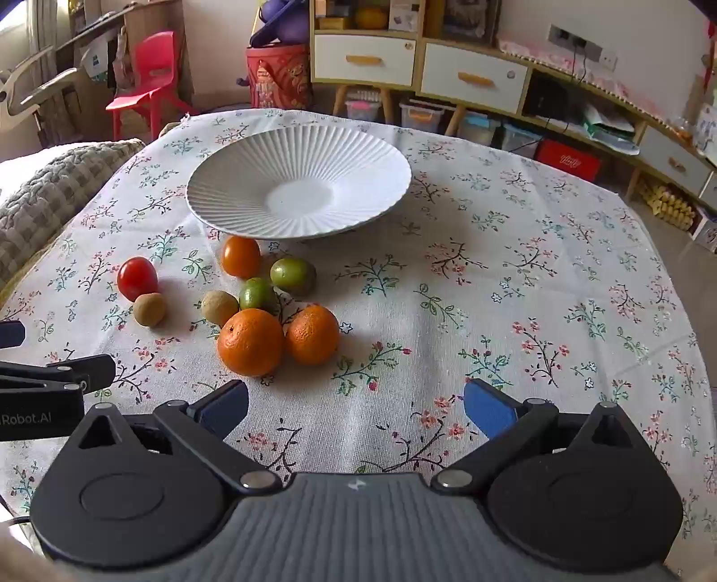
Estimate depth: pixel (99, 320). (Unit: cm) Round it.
around 22 cm
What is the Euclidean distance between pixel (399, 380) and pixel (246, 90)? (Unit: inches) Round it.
around 65 in
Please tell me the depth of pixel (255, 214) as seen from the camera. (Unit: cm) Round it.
around 28 cm
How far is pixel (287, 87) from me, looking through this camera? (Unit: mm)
around 1072 mm
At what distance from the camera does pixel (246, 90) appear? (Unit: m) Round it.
around 1.31 m
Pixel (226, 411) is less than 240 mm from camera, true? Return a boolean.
true
